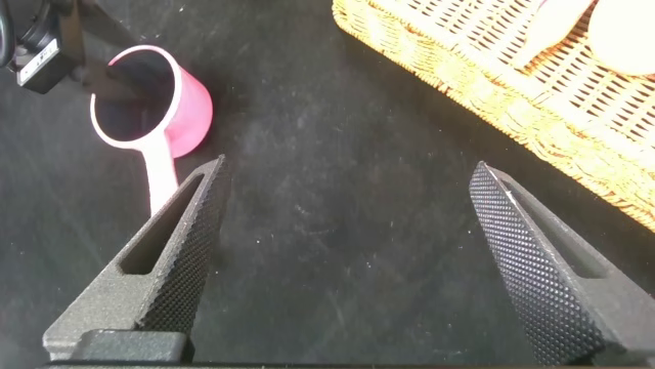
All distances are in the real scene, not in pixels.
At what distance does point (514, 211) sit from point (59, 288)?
0.40 metres

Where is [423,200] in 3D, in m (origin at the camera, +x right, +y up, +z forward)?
(0.073, -0.009, 0.250)

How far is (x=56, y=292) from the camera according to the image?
1.053 feet

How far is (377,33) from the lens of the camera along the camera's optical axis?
0.835 feet

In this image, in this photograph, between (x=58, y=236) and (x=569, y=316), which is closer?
(x=569, y=316)

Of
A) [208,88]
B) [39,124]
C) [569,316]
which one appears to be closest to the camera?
[569,316]

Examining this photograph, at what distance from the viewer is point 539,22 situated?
0.724 ft

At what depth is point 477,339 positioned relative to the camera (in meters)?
0.23

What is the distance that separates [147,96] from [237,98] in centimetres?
9.6

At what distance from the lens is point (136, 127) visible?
32.0 centimetres

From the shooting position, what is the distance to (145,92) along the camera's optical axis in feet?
1.05

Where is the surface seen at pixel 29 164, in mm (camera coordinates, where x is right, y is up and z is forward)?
(-322, 25, 356)

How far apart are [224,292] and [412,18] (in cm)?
24.8

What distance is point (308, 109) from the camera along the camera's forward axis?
0.939 ft

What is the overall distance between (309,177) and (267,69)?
111mm

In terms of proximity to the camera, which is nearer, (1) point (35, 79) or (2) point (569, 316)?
(2) point (569, 316)

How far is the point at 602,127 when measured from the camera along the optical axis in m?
0.17

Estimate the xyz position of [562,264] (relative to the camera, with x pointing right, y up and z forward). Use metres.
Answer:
(0.054, -0.018, 0.075)

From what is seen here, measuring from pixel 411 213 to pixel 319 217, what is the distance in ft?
0.24

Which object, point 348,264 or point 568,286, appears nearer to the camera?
point 568,286

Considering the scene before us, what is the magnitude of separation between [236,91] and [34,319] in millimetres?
298

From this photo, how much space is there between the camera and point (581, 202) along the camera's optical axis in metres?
0.22

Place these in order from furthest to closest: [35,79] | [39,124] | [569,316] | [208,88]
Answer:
[39,124], [208,88], [35,79], [569,316]
